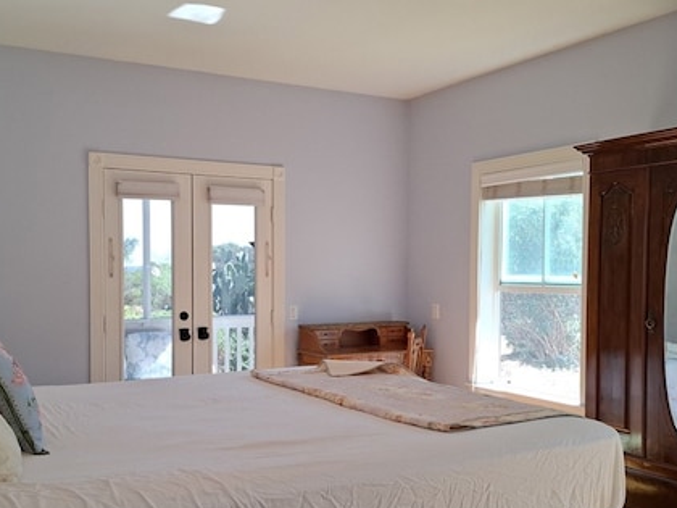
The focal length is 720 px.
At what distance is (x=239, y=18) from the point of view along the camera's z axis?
387cm

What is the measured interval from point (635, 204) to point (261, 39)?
7.33 feet

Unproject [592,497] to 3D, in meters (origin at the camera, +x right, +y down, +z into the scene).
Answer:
(0.87, 0.84, 2.47)

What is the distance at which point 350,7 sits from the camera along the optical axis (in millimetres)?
3747

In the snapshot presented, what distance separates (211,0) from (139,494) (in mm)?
2618

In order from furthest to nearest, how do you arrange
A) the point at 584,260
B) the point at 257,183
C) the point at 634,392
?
the point at 257,183 > the point at 584,260 > the point at 634,392

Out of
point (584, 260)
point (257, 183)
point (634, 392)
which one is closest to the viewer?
point (634, 392)

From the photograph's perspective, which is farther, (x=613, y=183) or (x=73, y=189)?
(x=73, y=189)

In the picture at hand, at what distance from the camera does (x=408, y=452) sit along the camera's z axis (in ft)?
7.29

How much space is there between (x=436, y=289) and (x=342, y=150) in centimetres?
128

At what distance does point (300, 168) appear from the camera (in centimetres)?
536

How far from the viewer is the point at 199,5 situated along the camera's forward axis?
3666 mm

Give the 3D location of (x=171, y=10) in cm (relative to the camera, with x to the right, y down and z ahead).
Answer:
(-86, -125, 373)

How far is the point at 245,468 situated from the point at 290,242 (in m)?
3.40

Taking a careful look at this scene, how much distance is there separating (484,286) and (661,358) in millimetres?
1799

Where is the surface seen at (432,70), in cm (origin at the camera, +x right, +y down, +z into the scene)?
(63, -124, 497)

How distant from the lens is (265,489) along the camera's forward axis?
191 cm

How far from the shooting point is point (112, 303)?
457 cm

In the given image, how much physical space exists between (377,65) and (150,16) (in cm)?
161

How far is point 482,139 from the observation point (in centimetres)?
515

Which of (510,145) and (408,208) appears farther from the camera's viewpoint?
(408,208)

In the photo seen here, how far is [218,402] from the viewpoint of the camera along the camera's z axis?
9.86ft
